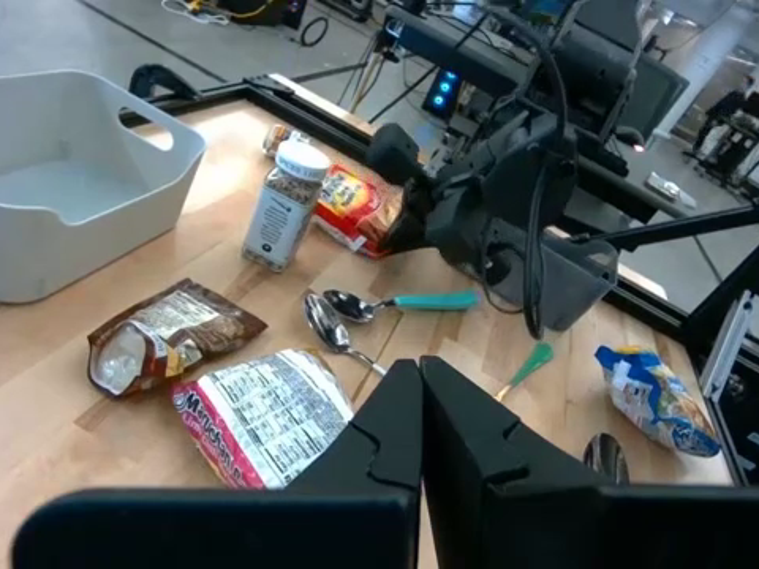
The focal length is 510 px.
distance left right from fingers to the brown packet at x=185, y=326? Answer in centimetres.
13.7 centimeters left.
Checking alignment with the white bin at x=21, y=190: does the arm go left or right?
Left.
how much further does the gripper need to advance to be level with the white bin at x=21, y=190
Answer in centimetres.
Roughly 31.2 centimeters.
How far is the brown packet at x=185, y=326 in front of your fingers, counting only the direction they point? Answer in centimetres.
Roughly 22.5 centimeters.
